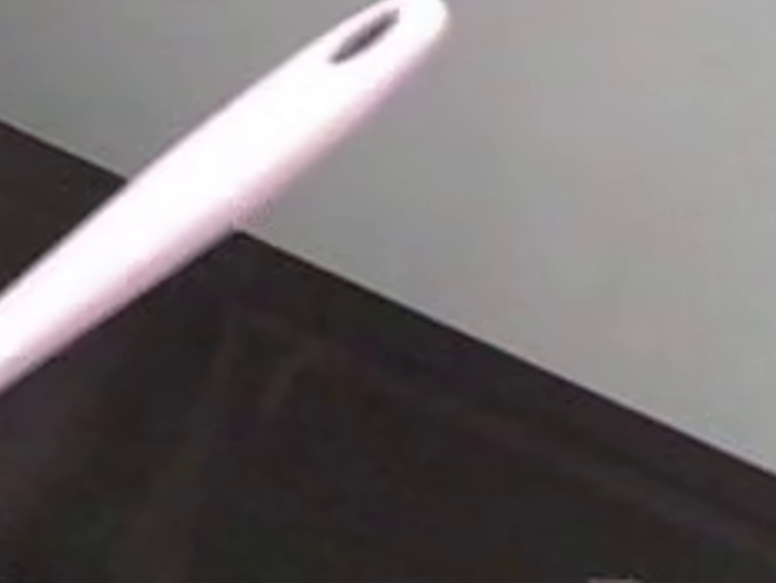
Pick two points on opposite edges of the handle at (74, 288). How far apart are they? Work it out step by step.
Real span ≈ 1.2 cm
Endpoints: (48, 254), (98, 321)
Span in pixels = √((98 − 48)² + (321 − 254)²) = 84 px
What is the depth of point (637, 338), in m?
0.75
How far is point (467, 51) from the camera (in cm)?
72.1
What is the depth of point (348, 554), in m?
0.34
